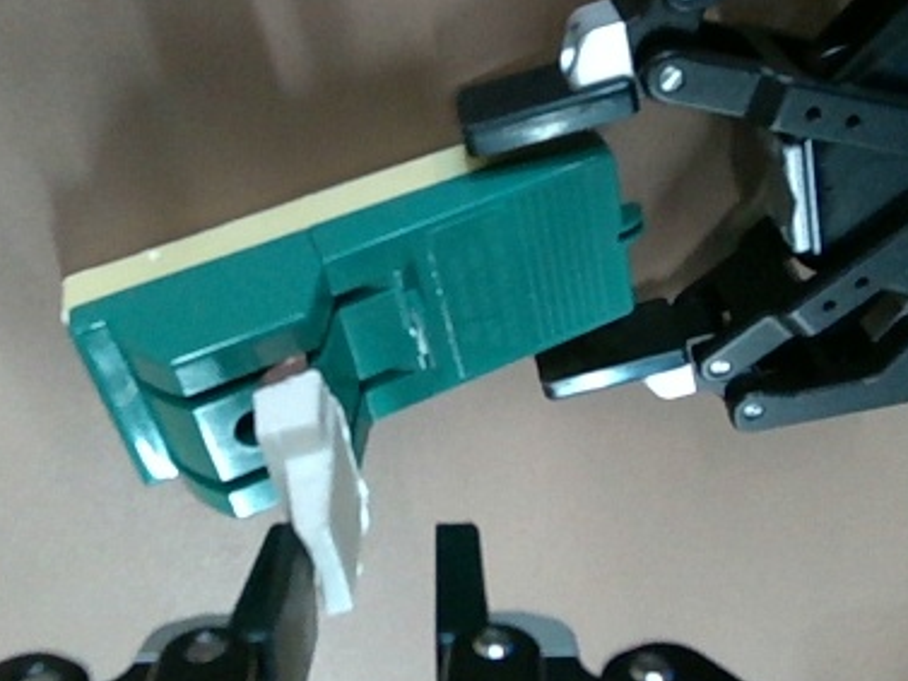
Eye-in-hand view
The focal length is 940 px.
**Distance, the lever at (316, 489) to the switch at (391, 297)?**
5.2cm

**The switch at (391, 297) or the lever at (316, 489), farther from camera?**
The switch

